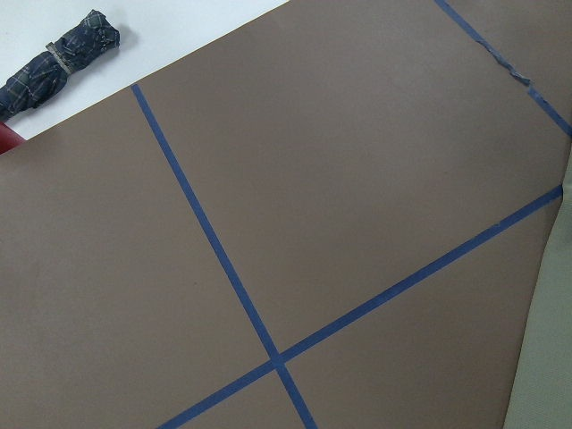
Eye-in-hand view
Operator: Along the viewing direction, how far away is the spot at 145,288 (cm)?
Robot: 45.0
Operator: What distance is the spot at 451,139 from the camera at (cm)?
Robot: 47.0
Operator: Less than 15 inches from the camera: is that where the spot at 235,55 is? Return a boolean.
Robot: False
